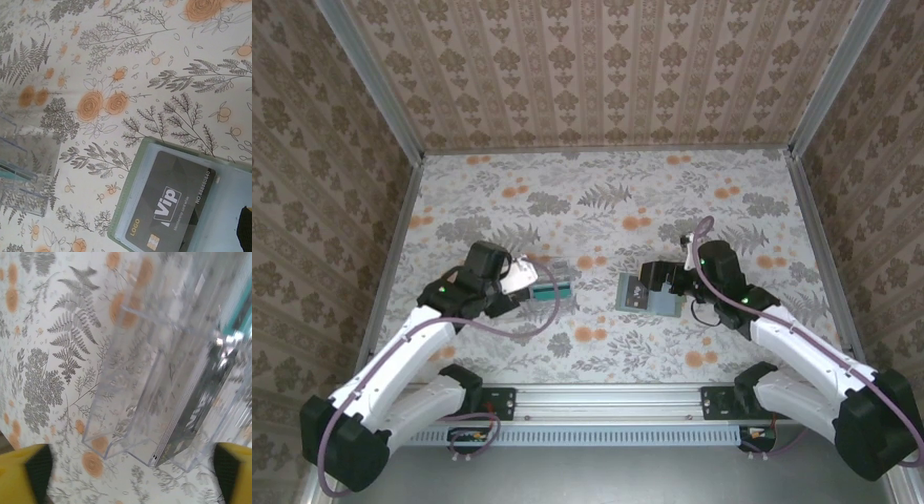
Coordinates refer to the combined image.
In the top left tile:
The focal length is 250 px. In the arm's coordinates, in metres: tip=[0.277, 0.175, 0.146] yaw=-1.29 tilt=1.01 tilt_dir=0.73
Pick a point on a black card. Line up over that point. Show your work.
Black card: at (173, 209)
Where the gripper would land: (210, 229)
Offset right in the image ≈ -0.028 m
Offset up in the image ≈ 0.016 m
Image right, in the arm's axes = (cos(yaw), sin(yaw)) = (cos(-1.29), sin(-1.29)) = (0.277, -0.961)
Image up, in the arm's axes = (-sin(yaw), cos(yaw)) = (0.961, 0.277)
Move = offset right × image right + offset up × image up = -0.028 × (0.277, -0.961) + 0.016 × (0.961, 0.277) = (0.008, 0.031) m
Goal = tip + move = (0.277, 0.175) + (0.008, 0.031) = (0.285, 0.206) m
Distance to move = √(0.008² + 0.031²) = 0.032 m
Lined up before the move (within 0.02 m)? 0.032 ≥ 0.02, so no
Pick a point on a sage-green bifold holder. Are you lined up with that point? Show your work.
Sage-green bifold holder: at (129, 191)
Where the gripper would land: (210, 229)
Offset right in the image ≈ -0.070 m
Offset up in the image ≈ 0.036 m
Image right, in the arm's axes = (cos(yaw), sin(yaw)) = (cos(-1.29), sin(-1.29)) = (0.277, -0.961)
Image up, in the arm's axes = (-sin(yaw), cos(yaw)) = (0.961, 0.277)
Move = offset right × image right + offset up × image up = -0.070 × (0.277, -0.961) + 0.036 × (0.961, 0.277) = (0.015, 0.077) m
Goal = tip + move = (0.277, 0.175) + (0.015, 0.077) = (0.292, 0.252) m
Distance to move = √(0.015² + 0.077²) = 0.078 m
Lined up (within 0.02 m)? 0.078 ≥ 0.02, so no
